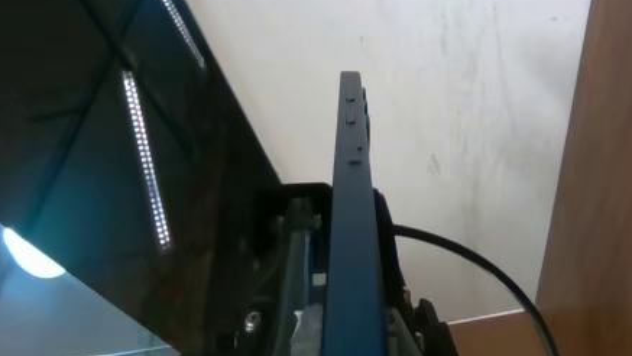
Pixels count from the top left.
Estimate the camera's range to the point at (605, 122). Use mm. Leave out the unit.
448

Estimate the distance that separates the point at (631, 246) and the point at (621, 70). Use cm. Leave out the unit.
18.0

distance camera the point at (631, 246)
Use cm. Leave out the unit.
44.5

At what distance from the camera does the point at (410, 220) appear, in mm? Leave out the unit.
691

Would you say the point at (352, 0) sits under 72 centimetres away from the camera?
Yes.

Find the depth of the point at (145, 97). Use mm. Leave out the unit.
526

